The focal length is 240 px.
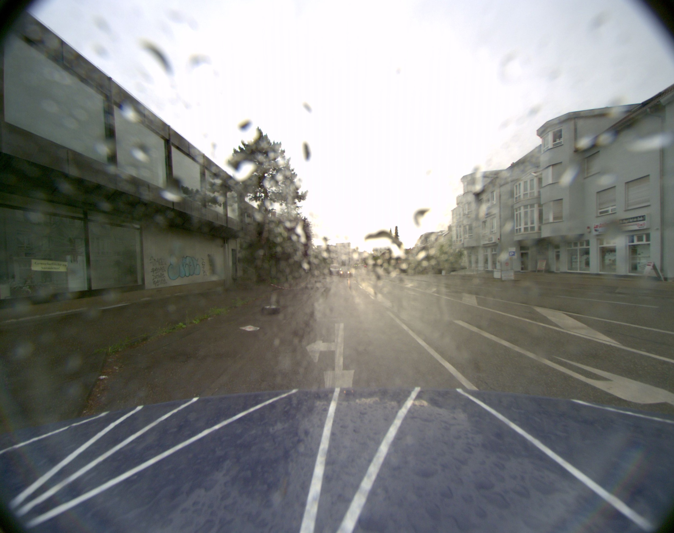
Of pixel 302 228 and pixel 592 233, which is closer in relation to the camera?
pixel 592 233

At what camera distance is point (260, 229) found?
20.5 metres

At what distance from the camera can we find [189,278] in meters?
13.0

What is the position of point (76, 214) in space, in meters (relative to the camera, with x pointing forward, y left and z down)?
(7.65, 8.45, -1.76)

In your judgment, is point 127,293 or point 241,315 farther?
point 127,293

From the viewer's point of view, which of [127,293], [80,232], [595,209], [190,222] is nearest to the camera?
[80,232]

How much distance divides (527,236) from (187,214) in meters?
25.8

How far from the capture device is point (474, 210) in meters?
29.1

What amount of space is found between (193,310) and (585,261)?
26.2 metres

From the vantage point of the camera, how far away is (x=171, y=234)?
11.7m

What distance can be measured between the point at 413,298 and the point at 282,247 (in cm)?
1418

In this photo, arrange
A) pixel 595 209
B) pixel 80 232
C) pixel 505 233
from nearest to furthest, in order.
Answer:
pixel 80 232, pixel 595 209, pixel 505 233

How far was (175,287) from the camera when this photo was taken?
11.9 meters

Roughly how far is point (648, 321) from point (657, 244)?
12.1 m

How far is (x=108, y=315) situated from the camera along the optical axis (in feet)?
24.7

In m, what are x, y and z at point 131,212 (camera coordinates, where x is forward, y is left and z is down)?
(8.35, 7.29, -2.01)

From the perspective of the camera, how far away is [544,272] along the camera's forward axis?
74.1 feet

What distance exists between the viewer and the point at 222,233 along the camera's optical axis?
14881mm

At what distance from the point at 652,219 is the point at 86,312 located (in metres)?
26.5

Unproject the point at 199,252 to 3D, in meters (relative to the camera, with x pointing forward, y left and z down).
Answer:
(14.10, 8.26, -0.97)

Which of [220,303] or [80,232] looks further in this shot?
[220,303]

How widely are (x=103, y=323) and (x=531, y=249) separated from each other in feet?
99.3

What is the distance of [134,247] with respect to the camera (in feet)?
38.0
